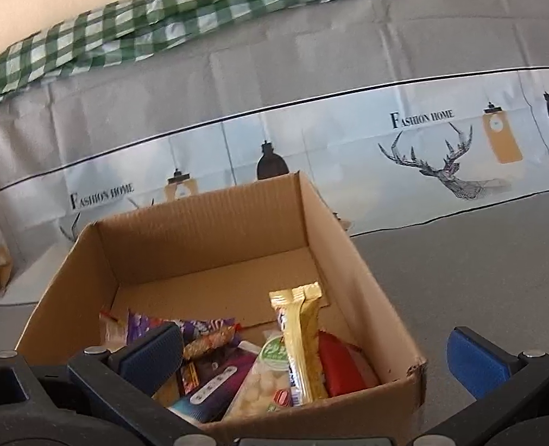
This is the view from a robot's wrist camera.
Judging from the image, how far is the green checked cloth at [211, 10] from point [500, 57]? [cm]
58.9cm.
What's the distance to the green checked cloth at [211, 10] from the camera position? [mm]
664mm.
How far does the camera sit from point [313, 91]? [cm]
71.0cm.
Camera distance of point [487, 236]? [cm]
50.4cm.
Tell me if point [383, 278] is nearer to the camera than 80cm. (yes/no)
Yes.
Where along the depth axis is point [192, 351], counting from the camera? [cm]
35.0cm.
